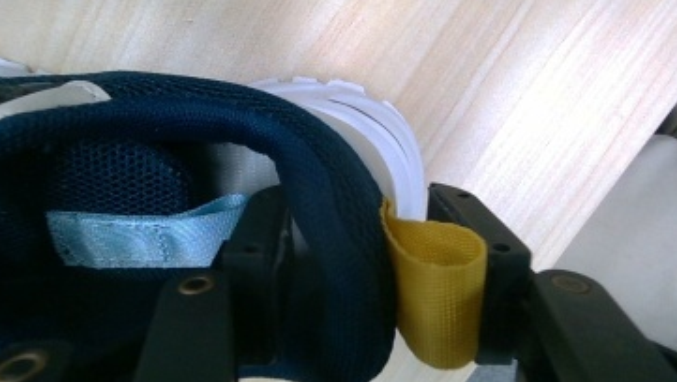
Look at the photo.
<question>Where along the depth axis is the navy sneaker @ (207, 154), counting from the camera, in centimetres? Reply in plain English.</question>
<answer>From the lens, the navy sneaker @ (207, 154) is about 11.4 cm away.</answer>
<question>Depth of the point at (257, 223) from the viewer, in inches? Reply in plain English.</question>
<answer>The point at (257, 223) appears at a camera distance of 3.4 in.</answer>
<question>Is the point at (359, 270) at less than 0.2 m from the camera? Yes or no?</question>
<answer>Yes</answer>
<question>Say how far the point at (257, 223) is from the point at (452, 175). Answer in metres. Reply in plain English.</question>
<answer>The straight-line distance between the point at (257, 223) and the point at (452, 175) is 0.116 m.</answer>
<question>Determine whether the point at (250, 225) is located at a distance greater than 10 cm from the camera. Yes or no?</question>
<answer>No</answer>
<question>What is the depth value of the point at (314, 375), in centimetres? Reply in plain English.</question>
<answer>The z-distance from the camera to the point at (314, 375) is 8.7 cm.</answer>
